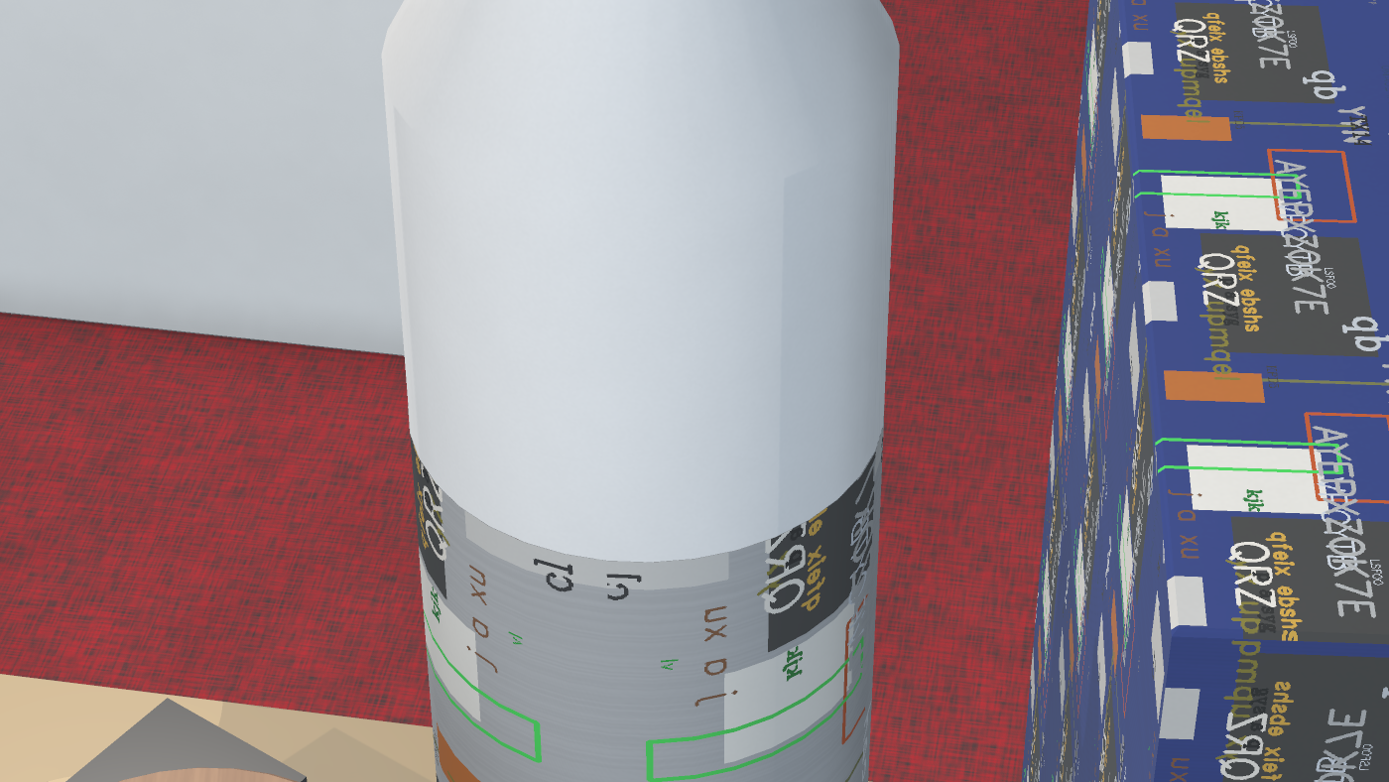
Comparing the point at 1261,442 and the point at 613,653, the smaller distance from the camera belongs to the point at 1261,442.
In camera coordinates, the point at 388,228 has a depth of 70in.
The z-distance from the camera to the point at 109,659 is 65in.
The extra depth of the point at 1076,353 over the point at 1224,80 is 3in.
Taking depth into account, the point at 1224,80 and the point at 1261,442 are 3in apart.
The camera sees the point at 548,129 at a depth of 20in.
